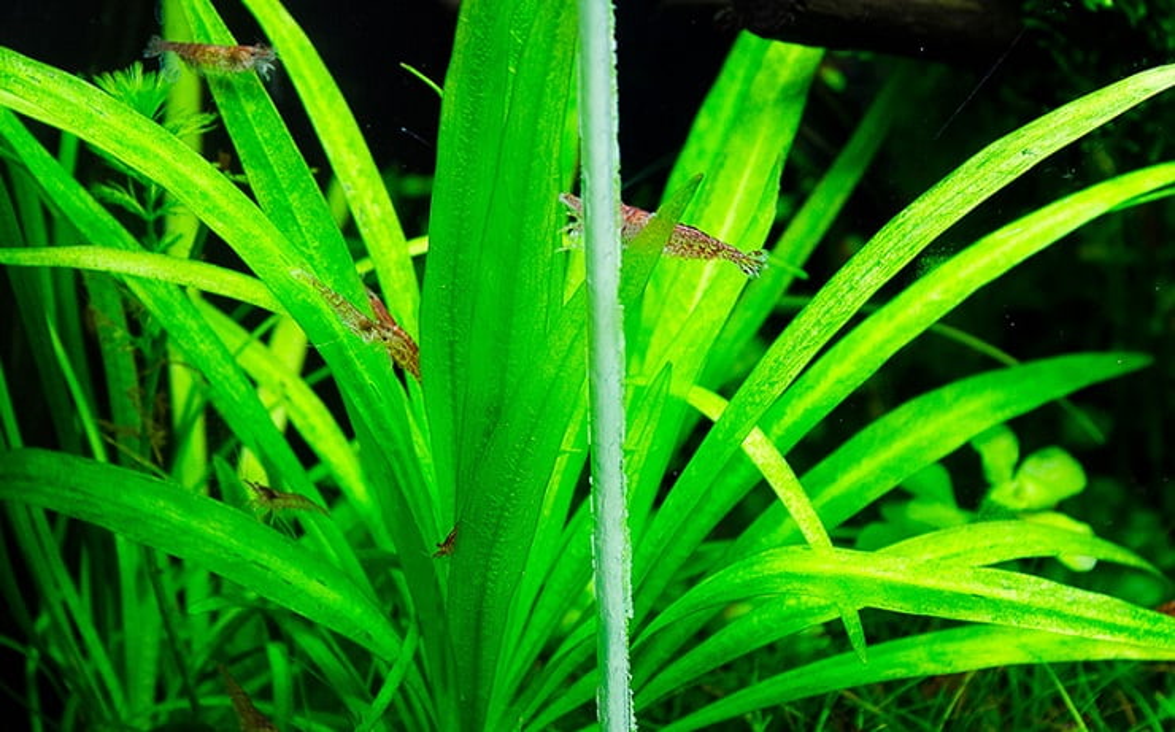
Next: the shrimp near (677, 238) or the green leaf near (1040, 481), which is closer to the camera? The shrimp, it seems.
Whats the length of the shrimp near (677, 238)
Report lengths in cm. About 2.4 centimetres, I think.
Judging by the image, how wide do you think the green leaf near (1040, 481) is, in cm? Somewhere near 0.9 centimetres.
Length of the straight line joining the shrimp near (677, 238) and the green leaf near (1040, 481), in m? About 0.105 metres apart.
